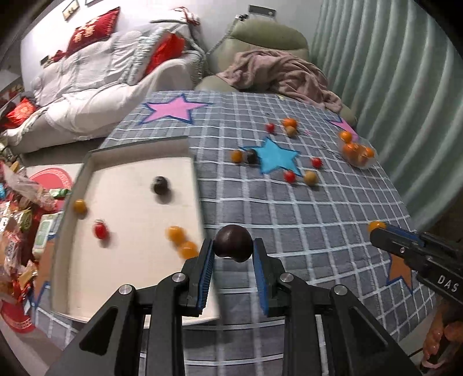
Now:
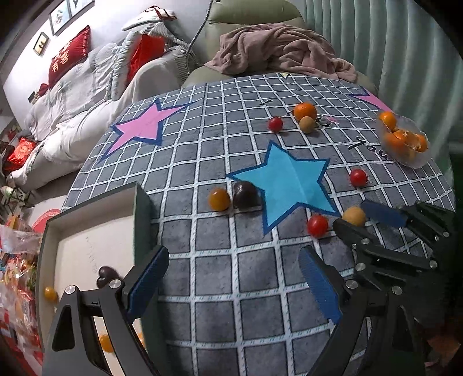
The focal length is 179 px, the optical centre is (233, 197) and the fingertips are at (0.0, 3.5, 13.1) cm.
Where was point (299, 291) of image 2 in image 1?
[280, 204]
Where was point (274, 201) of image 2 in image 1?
[266, 163]
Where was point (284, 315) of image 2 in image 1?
[271, 214]
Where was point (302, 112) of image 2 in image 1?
[288, 123]
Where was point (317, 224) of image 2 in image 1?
[290, 177]
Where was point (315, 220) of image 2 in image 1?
[289, 175]
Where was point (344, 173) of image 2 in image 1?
[308, 160]
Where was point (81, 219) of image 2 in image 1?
[127, 155]
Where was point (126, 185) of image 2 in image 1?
[179, 136]
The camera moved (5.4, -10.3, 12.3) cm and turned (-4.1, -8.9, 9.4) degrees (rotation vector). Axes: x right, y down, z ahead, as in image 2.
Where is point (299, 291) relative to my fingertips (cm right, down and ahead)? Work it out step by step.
In image 1: (280, 204)
Lens distortion: too large to triangulate
Depth by eye ≈ 12.9 cm
Right of the camera ≈ 5.6 cm
Down from the camera ≈ 7.9 cm
Offset = (right, down, depth) − fingertips = (5.6, 7.9, 12.9) − (0.0, 3.5, 13.1) = (5.6, 4.4, -0.2) cm
Would the fingertips close on that exact spot? no
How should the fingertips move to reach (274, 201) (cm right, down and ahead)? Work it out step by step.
In image 1: (266, 163)
Lens distortion: small
Without the rotation = (266, 163) rotated by (4.1, 8.9, -9.4) degrees = (289, 140)
Shift in y = 140 − 201 = -61 px
Pixels from centre = 140 − 197 = -57 px
Depth = (focal length × move down − pixels from centre × move ahead) / shift = (179 × (-10.3) − (-57) × 12.3) / (-61) = (-1843.7 − (-701.1)) / (-61) = -1142.6 / (-61) = 18.7 cm
Right of the camera = (x − centre x) × depth / focal length = (274 − 233) × 18.7 / 179 = 4.3 cm
Down from the camera = (y − centre y) × depth / focal length = (201 − 197) × 18.7 / 179 = 0.4 cm
Offset = (right, down, depth) − fingertips = (4.3, 0.4, 18.7) − (0.0, 3.5, 13.1) = (4.3, -3.1, 5.6) cm
Would the fingertips close on that exact spot? no
